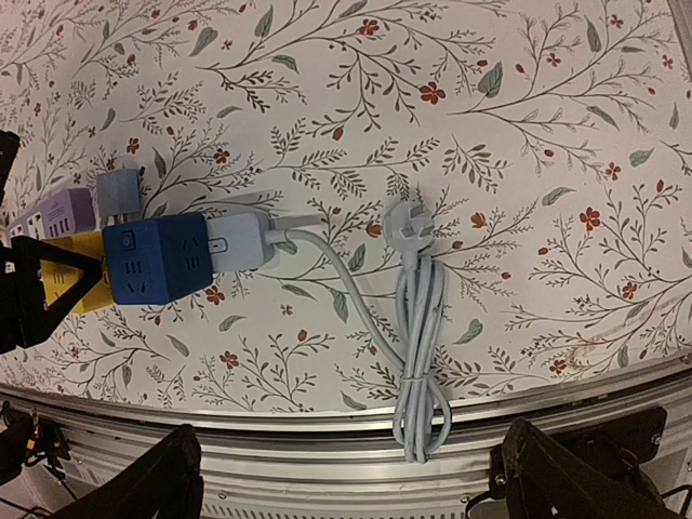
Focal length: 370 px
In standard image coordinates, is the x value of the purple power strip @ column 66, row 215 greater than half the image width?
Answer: no
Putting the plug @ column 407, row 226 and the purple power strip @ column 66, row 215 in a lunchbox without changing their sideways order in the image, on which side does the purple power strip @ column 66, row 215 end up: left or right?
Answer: left
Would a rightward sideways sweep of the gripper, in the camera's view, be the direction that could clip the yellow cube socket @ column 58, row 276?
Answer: no
